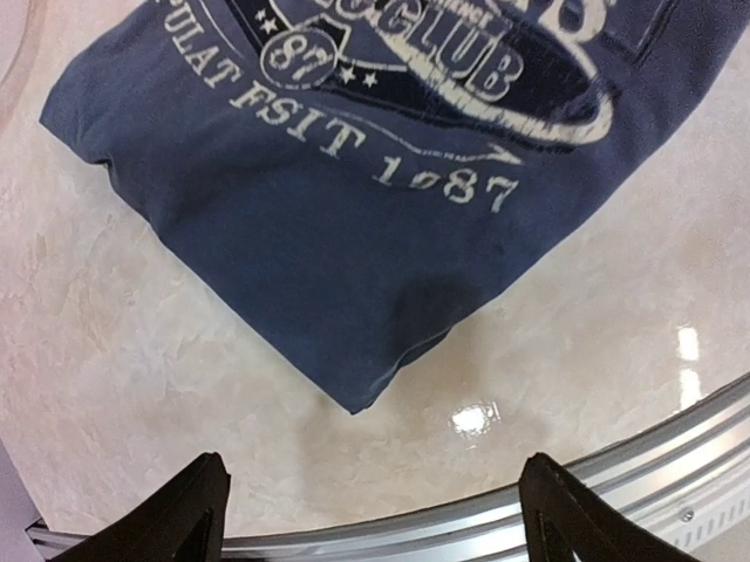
### how much distance between gripper fingers and the navy T-shirt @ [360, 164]
It's 5.1 inches.

